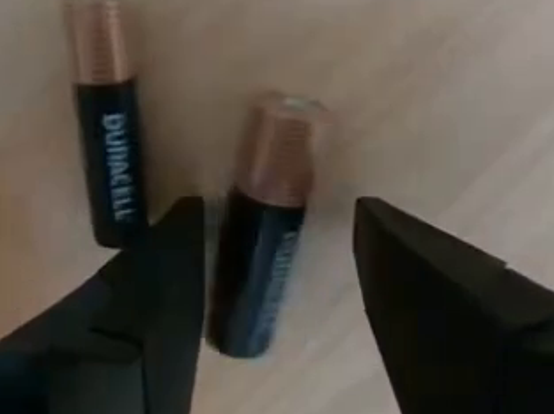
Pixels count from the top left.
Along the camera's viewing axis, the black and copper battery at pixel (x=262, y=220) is 9.8 centimeters out.
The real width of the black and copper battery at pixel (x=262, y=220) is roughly 1.4 centimeters.
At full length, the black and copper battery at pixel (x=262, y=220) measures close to 5.0 centimeters.
